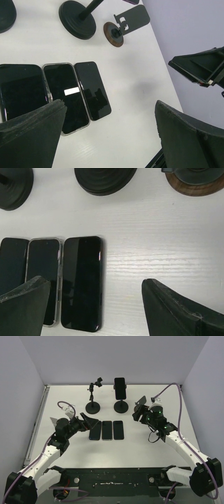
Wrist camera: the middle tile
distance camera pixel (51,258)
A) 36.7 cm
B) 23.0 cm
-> A) 36.7 cm
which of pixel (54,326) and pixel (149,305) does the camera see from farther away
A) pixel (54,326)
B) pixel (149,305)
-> A) pixel (54,326)
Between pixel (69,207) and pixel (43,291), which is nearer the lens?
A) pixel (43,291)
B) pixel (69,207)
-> A) pixel (43,291)
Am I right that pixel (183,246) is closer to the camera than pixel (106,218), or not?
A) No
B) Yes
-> B) Yes
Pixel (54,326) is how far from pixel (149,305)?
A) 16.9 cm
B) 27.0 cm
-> B) 27.0 cm
